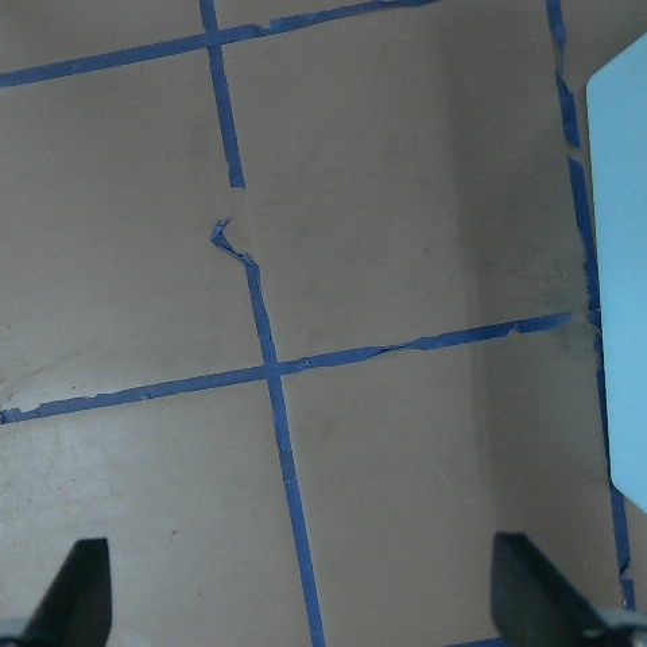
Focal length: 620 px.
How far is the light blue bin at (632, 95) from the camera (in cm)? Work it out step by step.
Physical size ≈ 30.5 cm
Edge pixels: (633, 43), (633, 502)
Size in the image = 502 - 43 = 459 px
Depth = focal length × physical size / size in the image = 620 × 30.5 / 459 = 41.2 cm
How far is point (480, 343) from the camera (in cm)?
45.6
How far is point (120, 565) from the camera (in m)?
0.48
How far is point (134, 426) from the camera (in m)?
0.47
